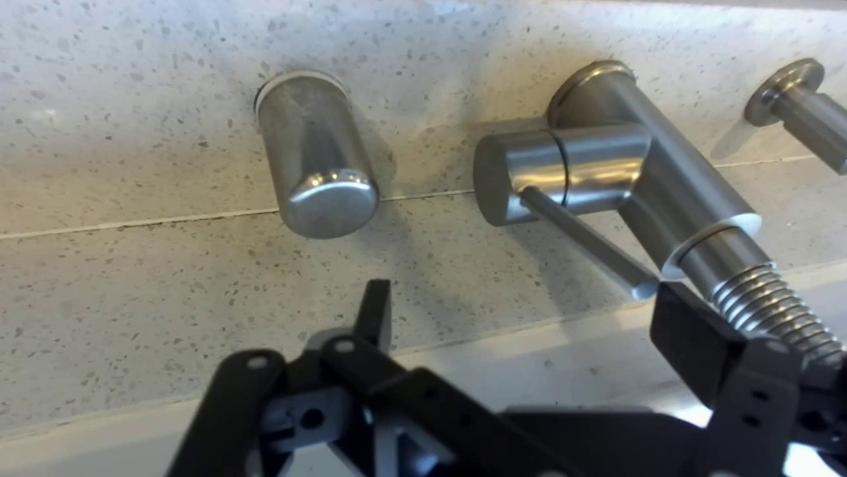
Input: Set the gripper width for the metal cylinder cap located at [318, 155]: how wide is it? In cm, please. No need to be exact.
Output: 4 cm
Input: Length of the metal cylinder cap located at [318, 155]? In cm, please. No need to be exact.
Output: 8 cm
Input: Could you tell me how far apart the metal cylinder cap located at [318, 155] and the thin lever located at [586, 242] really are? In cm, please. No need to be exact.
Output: 11 cm
